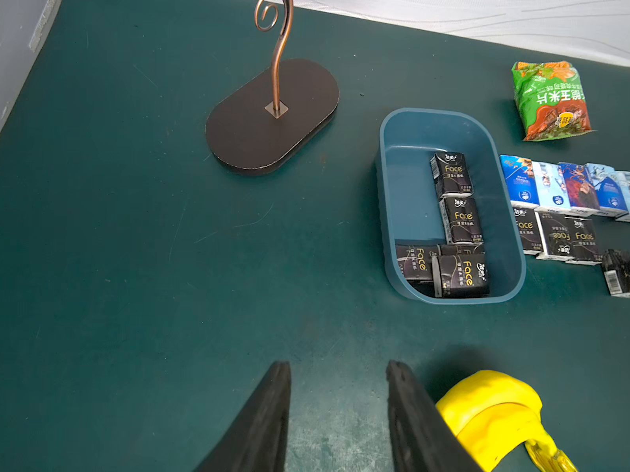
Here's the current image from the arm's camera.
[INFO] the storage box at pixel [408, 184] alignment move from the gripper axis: 9.9 centimetres to the right, 3.1 centimetres down.
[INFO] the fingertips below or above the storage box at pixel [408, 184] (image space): Below.
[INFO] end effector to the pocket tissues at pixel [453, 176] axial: 30.7 centimetres.
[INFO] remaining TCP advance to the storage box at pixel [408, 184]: 31.1 centimetres.
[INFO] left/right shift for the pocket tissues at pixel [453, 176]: 16.2 centimetres to the right.
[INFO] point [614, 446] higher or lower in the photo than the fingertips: Lower.
